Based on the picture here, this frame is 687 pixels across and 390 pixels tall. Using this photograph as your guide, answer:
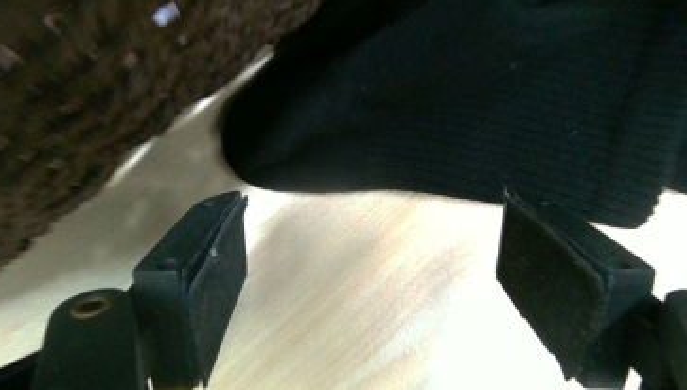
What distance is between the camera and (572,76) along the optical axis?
141 mm

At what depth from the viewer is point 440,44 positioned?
122 millimetres

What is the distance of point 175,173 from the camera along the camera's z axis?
0.429ft

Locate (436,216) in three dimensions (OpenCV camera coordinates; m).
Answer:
(0.031, 0.007, 0.138)

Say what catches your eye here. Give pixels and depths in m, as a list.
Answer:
- basket wall (16, 108): 0.070 m
- black sock (502, 89): 0.138 m

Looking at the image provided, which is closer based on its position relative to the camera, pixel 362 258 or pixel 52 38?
pixel 52 38

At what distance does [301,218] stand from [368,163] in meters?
0.030

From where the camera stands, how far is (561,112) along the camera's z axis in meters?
0.137

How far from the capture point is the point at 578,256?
0.071 metres

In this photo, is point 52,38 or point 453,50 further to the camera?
point 453,50

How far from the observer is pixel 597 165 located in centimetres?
13.6

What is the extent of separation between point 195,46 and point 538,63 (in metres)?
0.111

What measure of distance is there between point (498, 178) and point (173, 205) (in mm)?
105

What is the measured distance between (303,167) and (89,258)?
7.4 cm

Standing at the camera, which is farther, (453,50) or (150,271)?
(453,50)

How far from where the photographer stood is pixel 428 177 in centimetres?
13.0

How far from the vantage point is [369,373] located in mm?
143

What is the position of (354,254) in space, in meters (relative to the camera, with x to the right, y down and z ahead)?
(0.004, 0.020, 0.140)
